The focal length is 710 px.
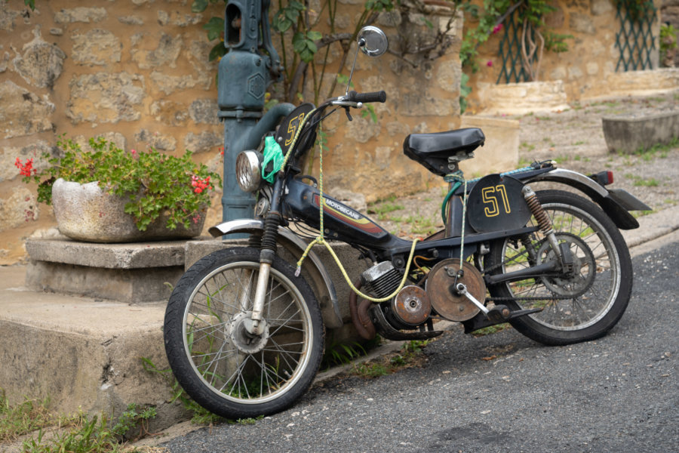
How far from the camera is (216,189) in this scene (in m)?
5.12

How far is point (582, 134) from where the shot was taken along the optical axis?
9.11 metres

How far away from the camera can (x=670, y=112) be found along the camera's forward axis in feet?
27.3

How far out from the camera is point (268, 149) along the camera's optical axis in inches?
115

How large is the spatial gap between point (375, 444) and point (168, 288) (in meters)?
1.57

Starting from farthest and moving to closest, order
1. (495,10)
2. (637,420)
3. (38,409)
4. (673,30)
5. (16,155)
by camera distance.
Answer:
1. (673,30)
2. (495,10)
3. (16,155)
4. (38,409)
5. (637,420)

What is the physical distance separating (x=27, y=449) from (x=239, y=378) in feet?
2.71

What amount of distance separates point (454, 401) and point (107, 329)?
1.34 m

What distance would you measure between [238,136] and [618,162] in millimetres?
5218

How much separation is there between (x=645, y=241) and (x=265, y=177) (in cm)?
309

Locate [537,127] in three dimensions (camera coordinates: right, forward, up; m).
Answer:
(2.76, 9.92, 1.38)

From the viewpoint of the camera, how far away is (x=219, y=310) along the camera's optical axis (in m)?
2.95

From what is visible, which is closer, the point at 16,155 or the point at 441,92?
the point at 16,155

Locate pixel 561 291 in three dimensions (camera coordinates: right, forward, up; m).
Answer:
(1.02, 3.27, -0.30)

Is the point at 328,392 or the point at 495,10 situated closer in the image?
the point at 328,392

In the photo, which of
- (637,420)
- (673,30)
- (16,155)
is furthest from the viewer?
(673,30)

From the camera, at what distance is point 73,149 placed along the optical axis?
12.7 ft

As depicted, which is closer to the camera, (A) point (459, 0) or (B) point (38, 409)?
(B) point (38, 409)

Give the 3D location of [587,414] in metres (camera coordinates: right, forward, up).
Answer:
(0.84, 2.41, -0.64)

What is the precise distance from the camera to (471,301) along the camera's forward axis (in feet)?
10.0

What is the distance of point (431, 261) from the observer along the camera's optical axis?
317 cm

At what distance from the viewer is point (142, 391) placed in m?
2.67

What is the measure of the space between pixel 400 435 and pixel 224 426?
68cm
